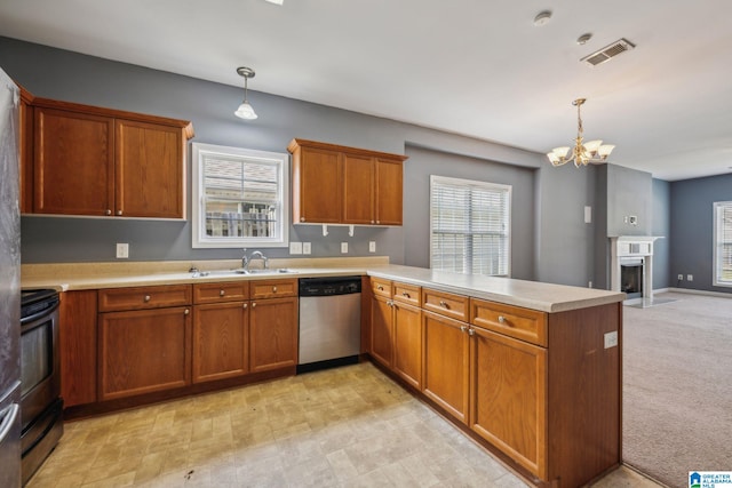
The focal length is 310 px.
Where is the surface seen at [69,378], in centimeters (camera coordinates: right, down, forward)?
(-203, 92, 210)

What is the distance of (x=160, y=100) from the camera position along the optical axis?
2.87 m

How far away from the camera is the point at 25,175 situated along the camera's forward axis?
2199 millimetres

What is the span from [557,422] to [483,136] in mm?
4134

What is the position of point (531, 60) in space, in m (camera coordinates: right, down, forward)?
(1.44, -1.61, 2.67)

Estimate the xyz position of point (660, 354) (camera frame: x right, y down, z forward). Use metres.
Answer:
(3.27, 1.23, 3.41)

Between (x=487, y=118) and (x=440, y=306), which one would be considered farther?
(x=487, y=118)

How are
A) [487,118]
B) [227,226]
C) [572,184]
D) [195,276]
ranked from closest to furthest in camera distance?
[195,276] < [227,226] < [487,118] < [572,184]

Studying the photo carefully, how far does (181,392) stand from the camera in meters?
2.46

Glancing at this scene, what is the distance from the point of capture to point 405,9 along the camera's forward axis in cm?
211

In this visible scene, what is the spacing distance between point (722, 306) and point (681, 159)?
9.60 feet

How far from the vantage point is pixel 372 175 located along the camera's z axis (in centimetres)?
345

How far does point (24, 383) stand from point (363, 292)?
91.1 inches

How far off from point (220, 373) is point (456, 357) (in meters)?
1.90

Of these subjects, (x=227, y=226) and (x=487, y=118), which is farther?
(x=487, y=118)

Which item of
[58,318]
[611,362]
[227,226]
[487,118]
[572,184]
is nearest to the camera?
[611,362]

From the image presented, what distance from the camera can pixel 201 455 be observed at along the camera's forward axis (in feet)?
5.92

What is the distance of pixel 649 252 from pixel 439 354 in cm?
712

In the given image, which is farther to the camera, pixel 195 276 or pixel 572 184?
pixel 572 184

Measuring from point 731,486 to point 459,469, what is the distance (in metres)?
1.38

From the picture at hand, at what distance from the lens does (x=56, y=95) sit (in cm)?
254

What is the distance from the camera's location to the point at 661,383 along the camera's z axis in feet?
8.91

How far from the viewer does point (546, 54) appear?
258 cm
